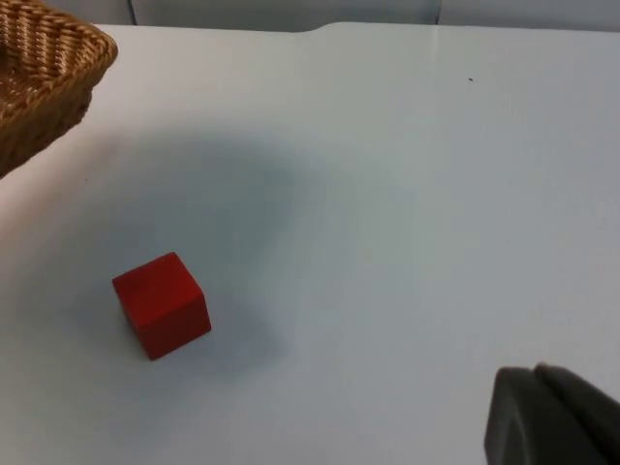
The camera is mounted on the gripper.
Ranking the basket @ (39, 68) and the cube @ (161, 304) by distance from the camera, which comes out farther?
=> The basket.
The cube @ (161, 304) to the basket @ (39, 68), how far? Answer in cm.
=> 22.8 centimetres.
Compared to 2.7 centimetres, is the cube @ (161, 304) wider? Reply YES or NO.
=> YES.
